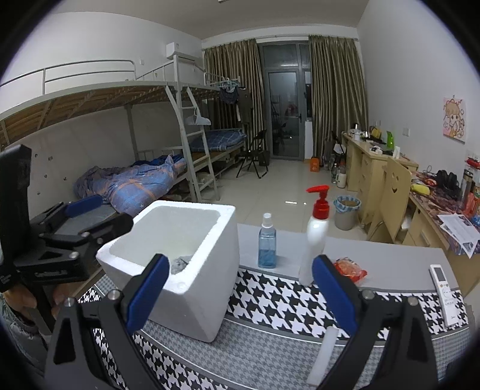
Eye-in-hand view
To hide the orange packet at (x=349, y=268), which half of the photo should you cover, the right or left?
right
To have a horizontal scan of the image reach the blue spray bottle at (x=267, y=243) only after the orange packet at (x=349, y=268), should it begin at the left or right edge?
right
